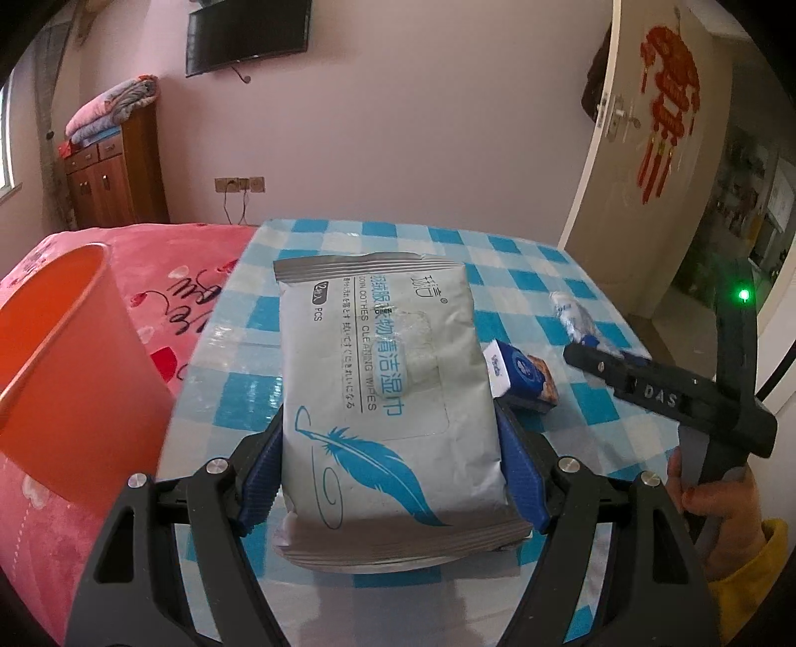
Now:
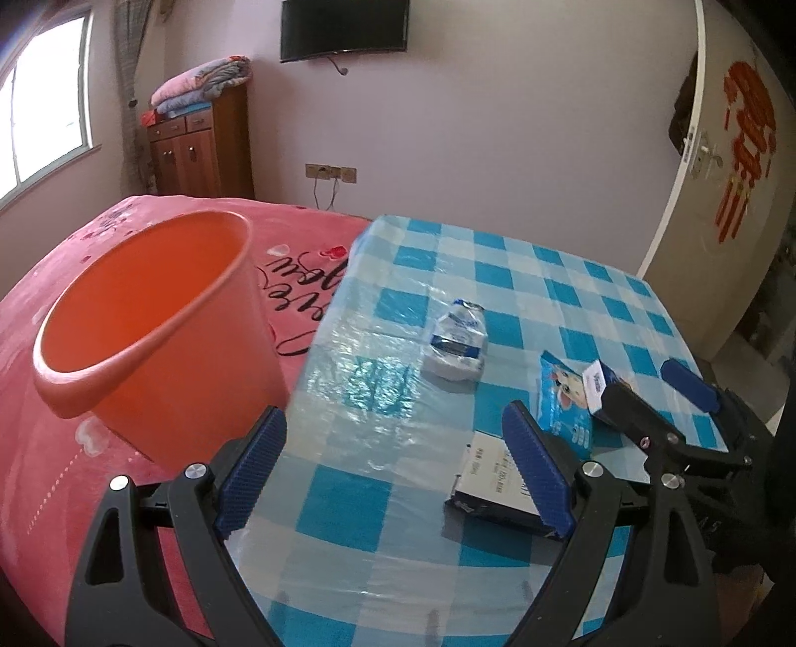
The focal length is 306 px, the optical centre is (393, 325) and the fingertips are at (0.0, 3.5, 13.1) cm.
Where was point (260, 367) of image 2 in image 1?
[143, 398]
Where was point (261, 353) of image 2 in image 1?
[141, 384]
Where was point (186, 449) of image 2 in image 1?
[91, 486]
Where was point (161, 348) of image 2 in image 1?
[24, 395]
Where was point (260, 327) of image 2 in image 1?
[136, 356]
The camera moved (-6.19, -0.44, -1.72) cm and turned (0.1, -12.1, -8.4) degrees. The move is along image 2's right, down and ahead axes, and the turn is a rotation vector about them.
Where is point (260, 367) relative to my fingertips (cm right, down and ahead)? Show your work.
Same point in image 1: (143, 398)
Lens distortion: too large to triangulate
Depth by eye ~ 22.0 cm
Right of the camera ~ -10.3 cm
Down from the camera ~ 3.2 cm
From the fingertips = (right, down, depth) - fingertips = (-10.3, 3.2, 22.0) - (0.0, 3.5, 13.1) = (-10.3, -0.3, 8.9) cm
If I closed now, would that point be between the fingertips? no
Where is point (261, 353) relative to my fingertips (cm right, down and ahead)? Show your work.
Same point in image 1: (141, 384)
Lens distortion: too large to triangulate
Depth by eye ~ 21.8 cm
Right of the camera ~ -10.1 cm
Down from the camera ~ 2.1 cm
From the fingertips = (right, down, depth) - fingertips = (-10.1, 2.1, 21.8) - (0.0, 3.5, 13.1) = (-10.1, -1.4, 8.7) cm
If I closed now, would that point be between the fingertips? no
